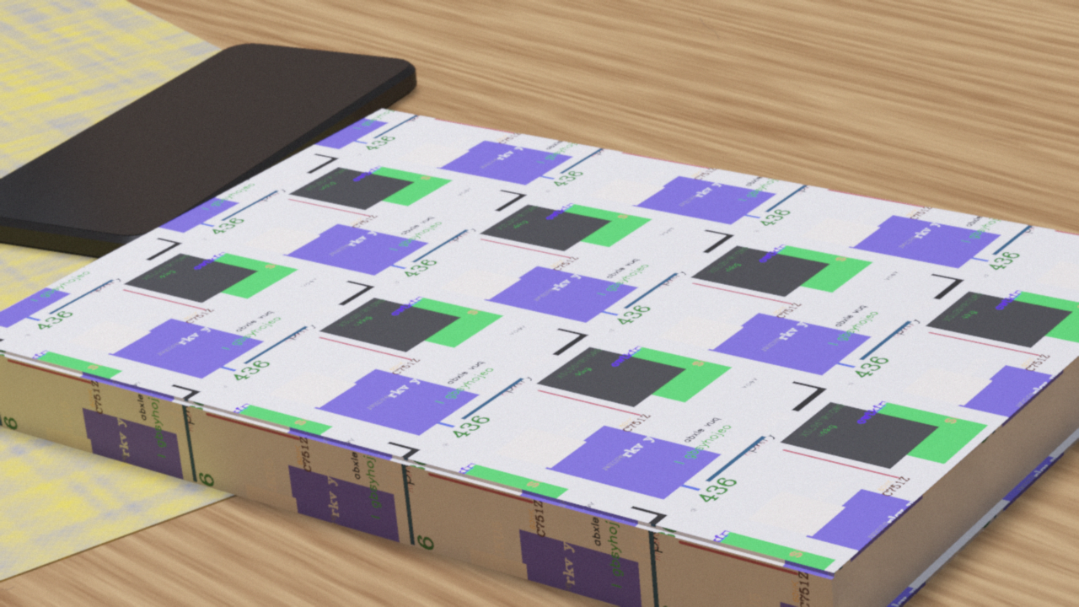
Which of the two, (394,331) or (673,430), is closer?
(673,430)

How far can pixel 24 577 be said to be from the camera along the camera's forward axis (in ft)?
2.024

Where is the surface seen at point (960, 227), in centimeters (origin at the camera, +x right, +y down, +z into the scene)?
(10.4, -1.9, 69.4)

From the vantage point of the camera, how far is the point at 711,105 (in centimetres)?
84.9

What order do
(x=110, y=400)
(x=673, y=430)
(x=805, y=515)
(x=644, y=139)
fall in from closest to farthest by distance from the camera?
(x=805, y=515) → (x=673, y=430) → (x=110, y=400) → (x=644, y=139)

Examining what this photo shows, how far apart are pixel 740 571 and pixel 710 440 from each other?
0.160ft

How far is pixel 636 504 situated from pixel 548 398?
0.056 metres

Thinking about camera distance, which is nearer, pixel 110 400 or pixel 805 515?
pixel 805 515

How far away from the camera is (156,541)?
2.058ft

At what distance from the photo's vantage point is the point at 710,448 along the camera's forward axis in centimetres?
59.8

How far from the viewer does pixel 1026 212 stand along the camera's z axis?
2.477 feet

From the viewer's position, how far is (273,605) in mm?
597

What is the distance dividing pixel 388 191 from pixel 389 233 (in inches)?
1.13

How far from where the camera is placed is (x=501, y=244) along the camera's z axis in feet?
2.326

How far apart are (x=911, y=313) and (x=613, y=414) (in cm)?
8.1

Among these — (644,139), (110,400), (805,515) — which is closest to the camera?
(805,515)

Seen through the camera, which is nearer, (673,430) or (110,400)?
(673,430)

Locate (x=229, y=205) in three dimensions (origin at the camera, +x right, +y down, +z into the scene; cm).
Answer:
(-8.3, -2.6, 74.8)

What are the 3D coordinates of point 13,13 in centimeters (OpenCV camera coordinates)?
(-18.6, -10.3, 99.1)

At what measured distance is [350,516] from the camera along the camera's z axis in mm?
622

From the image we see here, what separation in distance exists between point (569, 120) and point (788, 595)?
31.8cm

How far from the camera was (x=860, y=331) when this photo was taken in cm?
64.4

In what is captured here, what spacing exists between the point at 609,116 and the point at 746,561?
31.1 cm
